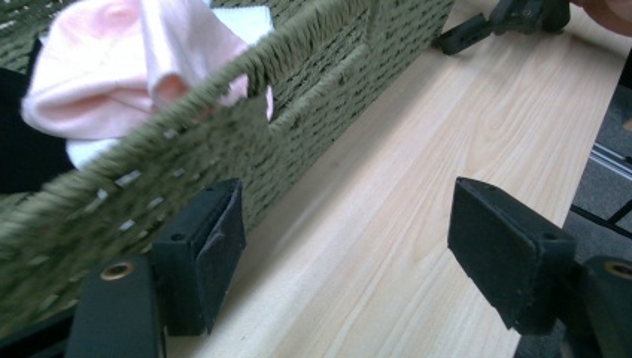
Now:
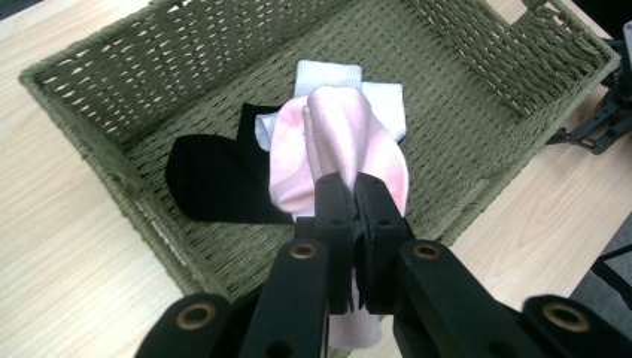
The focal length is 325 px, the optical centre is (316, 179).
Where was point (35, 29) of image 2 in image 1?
out of view
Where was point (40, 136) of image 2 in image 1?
out of view
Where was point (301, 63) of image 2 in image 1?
out of view
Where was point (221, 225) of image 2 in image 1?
out of view
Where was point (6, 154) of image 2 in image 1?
out of view
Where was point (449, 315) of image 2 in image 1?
on the gripper
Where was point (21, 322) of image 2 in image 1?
out of view
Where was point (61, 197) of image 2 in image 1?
out of view
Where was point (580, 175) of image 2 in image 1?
[526, 81]
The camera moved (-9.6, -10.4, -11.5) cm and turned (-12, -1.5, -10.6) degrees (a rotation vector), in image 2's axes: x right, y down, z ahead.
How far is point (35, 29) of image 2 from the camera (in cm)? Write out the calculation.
Match in image 1: out of view, so can't triangulate
Estimated depth ≈ 32.4 cm
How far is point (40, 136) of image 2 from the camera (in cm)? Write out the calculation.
Match in image 1: out of view, so can't triangulate
Estimated depth ≈ 30.1 cm
